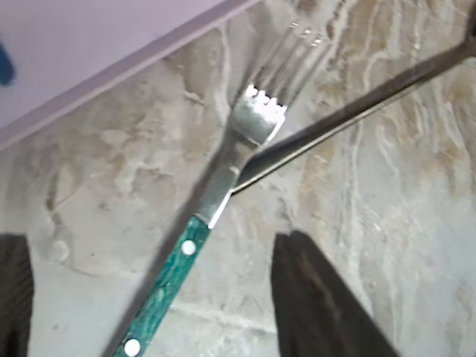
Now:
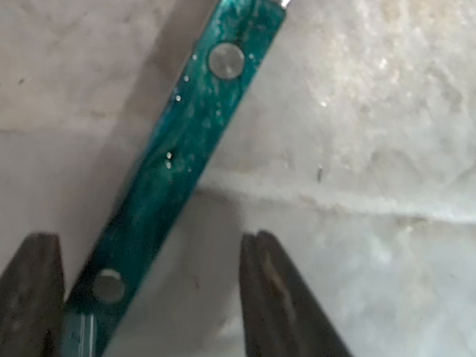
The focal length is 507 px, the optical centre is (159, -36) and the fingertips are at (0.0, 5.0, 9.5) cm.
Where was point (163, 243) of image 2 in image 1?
[156, 331]
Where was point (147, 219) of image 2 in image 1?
[150, 318]
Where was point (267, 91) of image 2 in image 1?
[203, 265]
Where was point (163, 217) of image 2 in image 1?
[157, 318]
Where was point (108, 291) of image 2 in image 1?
[131, 350]
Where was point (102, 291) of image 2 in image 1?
[129, 350]
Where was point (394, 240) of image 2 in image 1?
[251, 341]
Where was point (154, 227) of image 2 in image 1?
[153, 323]
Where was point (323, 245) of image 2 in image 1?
[222, 341]
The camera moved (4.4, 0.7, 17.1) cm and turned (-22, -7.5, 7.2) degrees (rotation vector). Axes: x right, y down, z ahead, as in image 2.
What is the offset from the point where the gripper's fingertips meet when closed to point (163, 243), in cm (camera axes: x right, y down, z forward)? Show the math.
Match in image 1: (156, 331)
Lens distortion: small, but non-square pixels can throw off triangulation
Depth by eye ≈ 9.5 cm
Right of the camera ≈ 0.1 cm
Down from the camera ≈ 4.9 cm
From the fingertips = (right, down, depth) − fingertips = (0.1, 4.9, 9.5) − (0.0, 5.0, 9.5) = (0.1, -0.1, 0.0) cm
If I closed now, would that point be between the fingertips? yes
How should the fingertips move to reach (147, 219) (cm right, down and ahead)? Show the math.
Match in image 1: (150, 318)
Lens distortion: small, but non-square pixels can throw off triangulation
Depth by eye ≈ 9.4 cm
Right of the camera ≈ -0.2 cm
Down from the camera ≈ 4.4 cm
From the fingertips = (right, down, depth) − fingertips = (-0.2, 4.4, 9.4) − (0.0, 5.0, 9.5) = (-0.2, -0.6, -0.1) cm
If I closed now, would that point be between the fingertips? yes
